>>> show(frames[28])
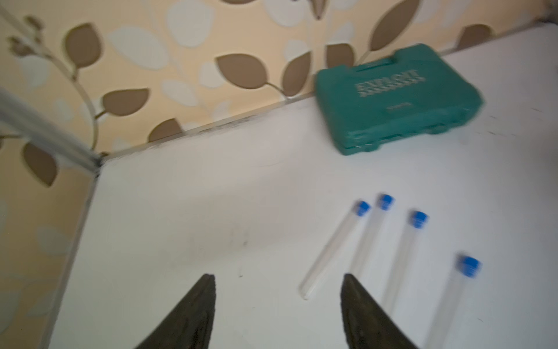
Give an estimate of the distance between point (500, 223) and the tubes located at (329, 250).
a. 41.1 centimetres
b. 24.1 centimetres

b

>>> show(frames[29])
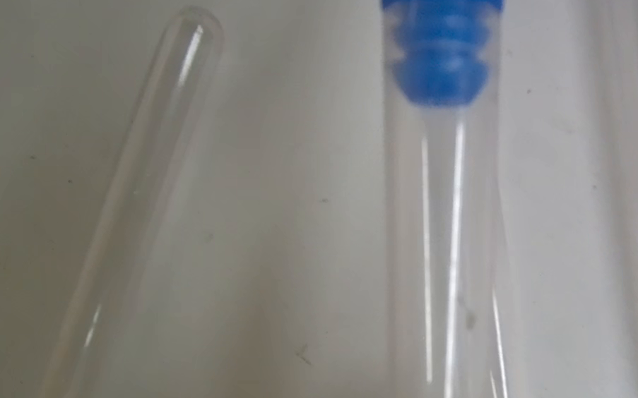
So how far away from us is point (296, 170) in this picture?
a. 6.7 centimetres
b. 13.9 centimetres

b

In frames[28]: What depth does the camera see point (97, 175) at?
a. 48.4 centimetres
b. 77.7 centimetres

a

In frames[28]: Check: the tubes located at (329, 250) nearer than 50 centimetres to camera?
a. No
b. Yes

b

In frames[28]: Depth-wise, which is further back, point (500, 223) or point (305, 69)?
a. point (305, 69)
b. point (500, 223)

a

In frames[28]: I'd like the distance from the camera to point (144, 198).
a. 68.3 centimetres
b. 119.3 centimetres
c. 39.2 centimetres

c

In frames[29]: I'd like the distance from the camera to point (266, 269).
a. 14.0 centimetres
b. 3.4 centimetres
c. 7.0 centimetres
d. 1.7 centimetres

a

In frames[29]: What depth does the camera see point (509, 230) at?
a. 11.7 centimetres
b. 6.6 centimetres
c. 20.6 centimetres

a

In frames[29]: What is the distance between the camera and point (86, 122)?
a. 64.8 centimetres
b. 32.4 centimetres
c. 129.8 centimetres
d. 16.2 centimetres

d

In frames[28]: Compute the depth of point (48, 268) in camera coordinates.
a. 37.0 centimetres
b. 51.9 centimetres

a

